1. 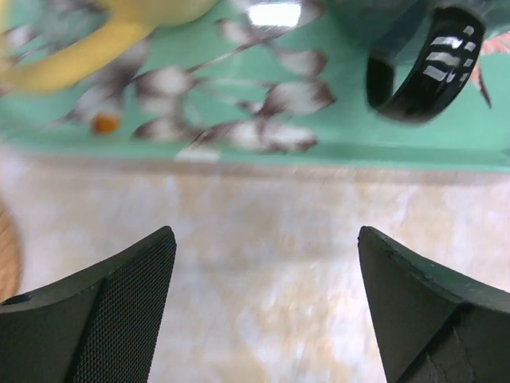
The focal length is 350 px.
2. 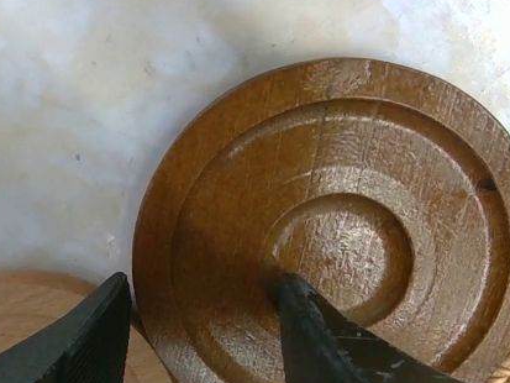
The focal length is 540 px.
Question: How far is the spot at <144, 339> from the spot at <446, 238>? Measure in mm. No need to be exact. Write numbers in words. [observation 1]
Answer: one hundred fifty-seven millimetres

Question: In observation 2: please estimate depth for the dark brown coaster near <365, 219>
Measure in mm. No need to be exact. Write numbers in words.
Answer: one hundred forty-six millimetres

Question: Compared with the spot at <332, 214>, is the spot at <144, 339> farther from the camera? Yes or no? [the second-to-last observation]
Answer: no

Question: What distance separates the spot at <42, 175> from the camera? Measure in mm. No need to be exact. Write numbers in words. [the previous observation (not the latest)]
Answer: one hundred seventy-eight millimetres

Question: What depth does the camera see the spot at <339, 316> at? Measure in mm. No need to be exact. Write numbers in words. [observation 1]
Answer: one hundred eighty-six millimetres

